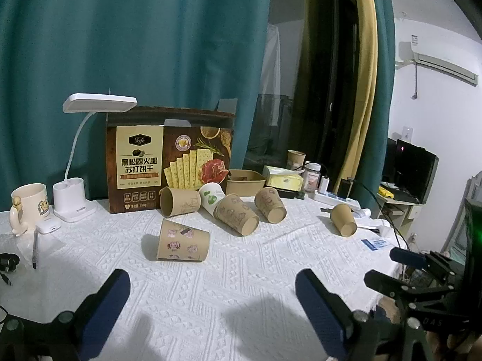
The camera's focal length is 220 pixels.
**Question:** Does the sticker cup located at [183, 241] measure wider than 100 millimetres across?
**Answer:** No.

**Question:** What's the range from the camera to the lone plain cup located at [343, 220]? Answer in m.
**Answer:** Looks like 0.505 metres.

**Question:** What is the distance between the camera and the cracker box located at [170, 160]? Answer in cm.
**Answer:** 50.9 centimetres from the camera.

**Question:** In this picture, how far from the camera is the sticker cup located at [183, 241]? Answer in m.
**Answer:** It's about 0.349 metres away.

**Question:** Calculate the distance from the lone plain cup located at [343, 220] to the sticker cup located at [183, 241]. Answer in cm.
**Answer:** It's about 43.3 centimetres.

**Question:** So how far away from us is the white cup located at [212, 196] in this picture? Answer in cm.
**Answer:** About 53.0 centimetres.

